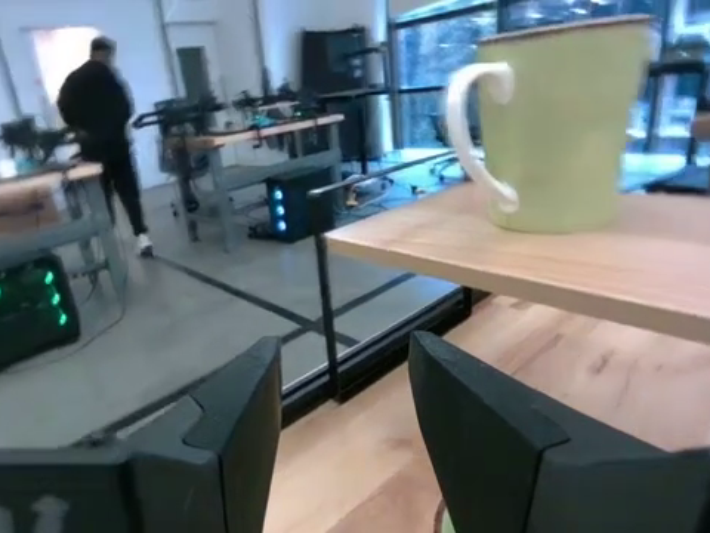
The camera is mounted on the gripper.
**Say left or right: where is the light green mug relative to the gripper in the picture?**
right

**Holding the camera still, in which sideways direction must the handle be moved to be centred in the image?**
left

